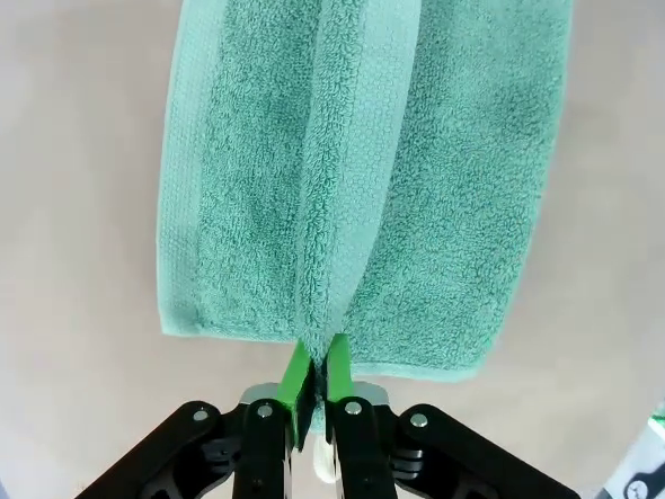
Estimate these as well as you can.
From the viewpoint of this photo, the surface at [557, 470] is 28.6cm away.
Of the surface at [24, 447] and the surface at [528, 152], the camera is closer to the surface at [528, 152].
The range from the camera to the surface at [442, 92] is 15.7cm.
The depth of the surface at [548, 47] is 15.4cm.
The distance from the camera to the surface at [34, 255] is 17.2cm.
